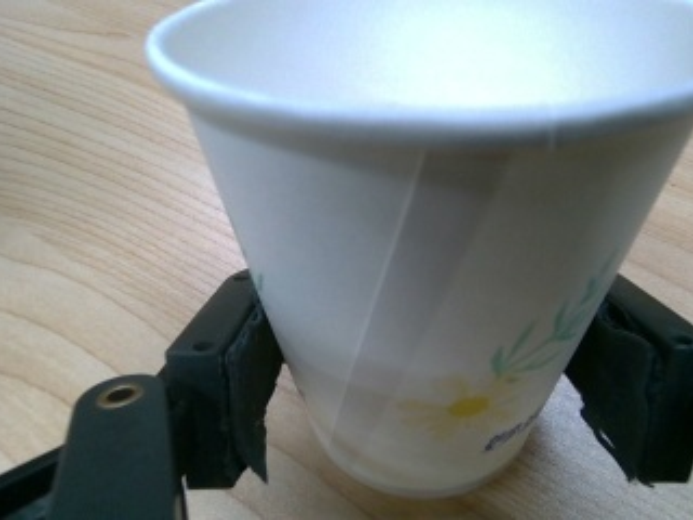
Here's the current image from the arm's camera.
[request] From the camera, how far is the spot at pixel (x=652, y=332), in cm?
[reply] 6.8 cm
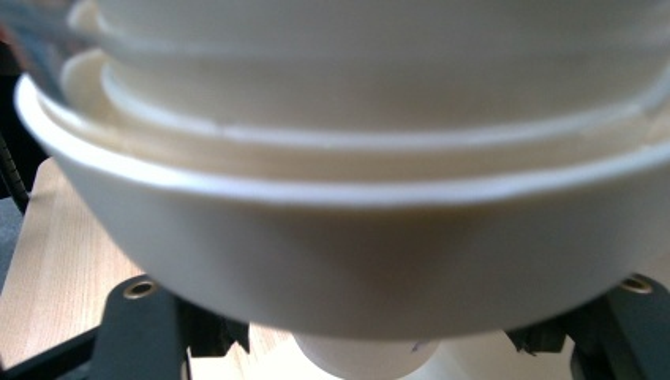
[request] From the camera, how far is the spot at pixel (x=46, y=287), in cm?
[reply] 24.6 cm
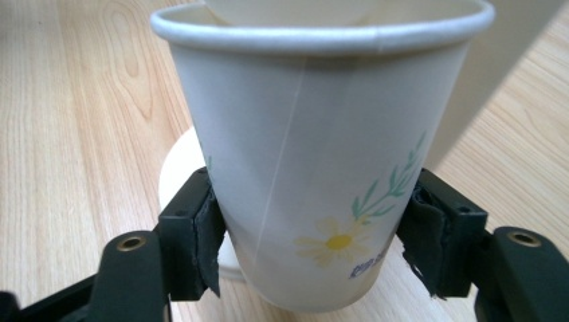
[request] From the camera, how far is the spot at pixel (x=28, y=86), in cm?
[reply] 20.7 cm
